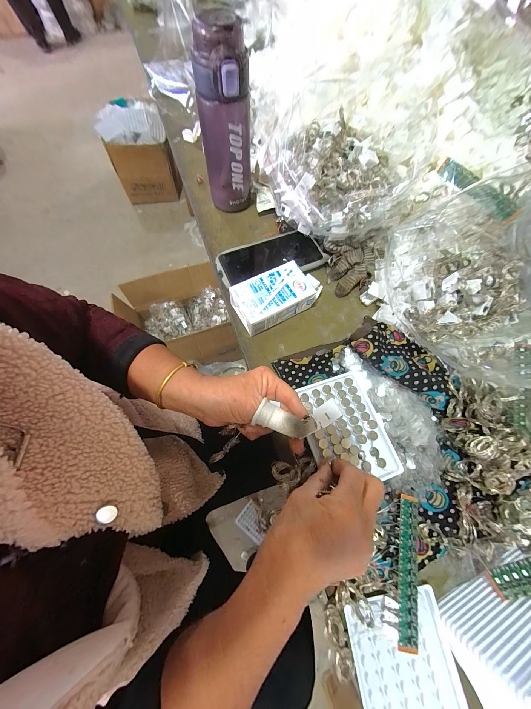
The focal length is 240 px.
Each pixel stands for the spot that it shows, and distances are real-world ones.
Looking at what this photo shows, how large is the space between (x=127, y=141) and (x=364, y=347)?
62.67 inches

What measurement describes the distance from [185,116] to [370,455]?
66.9 cm

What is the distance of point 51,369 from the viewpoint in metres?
0.176

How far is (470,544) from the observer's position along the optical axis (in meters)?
0.257

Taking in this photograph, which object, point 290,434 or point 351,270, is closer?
point 290,434

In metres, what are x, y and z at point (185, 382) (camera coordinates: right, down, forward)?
(-0.087, 0.030, 0.257)

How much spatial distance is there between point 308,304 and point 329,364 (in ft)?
0.308

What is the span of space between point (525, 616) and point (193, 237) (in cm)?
150.9

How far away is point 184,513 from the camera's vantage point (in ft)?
1.028

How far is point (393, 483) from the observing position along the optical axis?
0.281 m

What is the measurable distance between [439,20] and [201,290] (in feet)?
2.776

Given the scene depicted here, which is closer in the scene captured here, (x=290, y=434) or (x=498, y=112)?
(x=290, y=434)

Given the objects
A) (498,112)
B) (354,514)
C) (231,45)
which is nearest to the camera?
(354,514)

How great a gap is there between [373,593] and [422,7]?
32.11 inches

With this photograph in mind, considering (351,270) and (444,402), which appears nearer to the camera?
(444,402)

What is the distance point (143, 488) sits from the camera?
0.219 metres

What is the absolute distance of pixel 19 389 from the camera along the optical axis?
162mm

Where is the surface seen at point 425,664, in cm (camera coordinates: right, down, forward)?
(15.3, 29.6, 22.7)

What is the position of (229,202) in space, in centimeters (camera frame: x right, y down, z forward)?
(-6.3, -26.5, 41.6)

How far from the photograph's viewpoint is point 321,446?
10.97 inches

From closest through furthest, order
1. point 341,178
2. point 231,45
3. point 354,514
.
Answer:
point 354,514, point 231,45, point 341,178

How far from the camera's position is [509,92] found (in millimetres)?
514

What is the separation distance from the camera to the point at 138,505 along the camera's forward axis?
0.701 feet
